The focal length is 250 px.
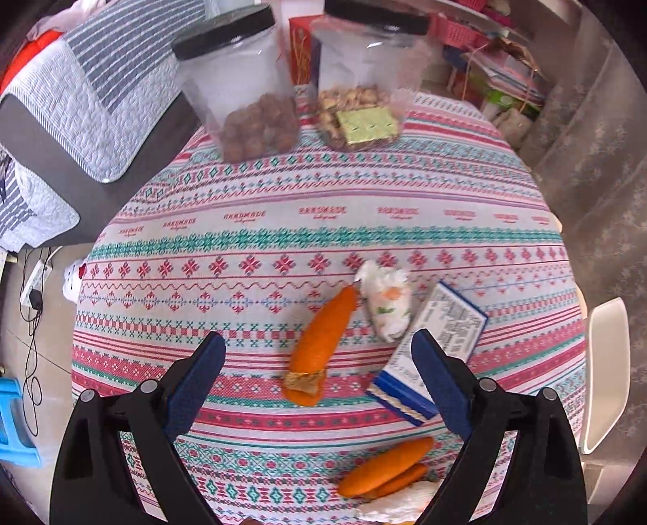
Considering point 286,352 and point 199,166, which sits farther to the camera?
point 199,166

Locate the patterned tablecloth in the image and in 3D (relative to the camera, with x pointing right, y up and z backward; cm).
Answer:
(283, 226), at (-3.0, 3.5, -21.3)

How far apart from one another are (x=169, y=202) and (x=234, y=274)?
0.446 feet

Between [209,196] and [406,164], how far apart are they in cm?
21.0

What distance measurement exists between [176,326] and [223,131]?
7.33 inches

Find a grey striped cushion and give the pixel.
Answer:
(81,81)

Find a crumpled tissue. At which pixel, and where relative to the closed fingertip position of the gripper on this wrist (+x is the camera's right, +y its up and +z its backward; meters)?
(386, 299), offset (0.047, 0.013, -0.036)

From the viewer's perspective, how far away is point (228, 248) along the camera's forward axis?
207 millimetres

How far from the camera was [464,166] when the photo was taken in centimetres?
24.7

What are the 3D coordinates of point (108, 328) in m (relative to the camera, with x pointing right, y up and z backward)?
(-0.207, -0.060, -0.176)

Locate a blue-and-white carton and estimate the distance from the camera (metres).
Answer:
[450,324], 0.166 metres

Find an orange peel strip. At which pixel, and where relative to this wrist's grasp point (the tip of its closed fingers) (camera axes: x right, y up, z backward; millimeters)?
[324,335], offset (4, -10, -29)

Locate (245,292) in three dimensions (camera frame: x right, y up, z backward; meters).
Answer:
(-0.058, -0.020, -0.193)

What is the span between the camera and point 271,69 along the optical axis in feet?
0.50

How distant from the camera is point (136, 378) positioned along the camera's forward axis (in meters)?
0.16

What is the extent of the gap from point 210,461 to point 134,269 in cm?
19.2

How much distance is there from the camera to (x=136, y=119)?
32.2 cm

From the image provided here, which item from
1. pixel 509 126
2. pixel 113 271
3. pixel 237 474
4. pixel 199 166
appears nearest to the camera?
pixel 237 474

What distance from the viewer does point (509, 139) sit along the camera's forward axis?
1.984ft

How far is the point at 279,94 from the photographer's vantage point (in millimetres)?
183

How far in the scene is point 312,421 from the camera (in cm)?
15.7

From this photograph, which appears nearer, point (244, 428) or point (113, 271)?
point (244, 428)
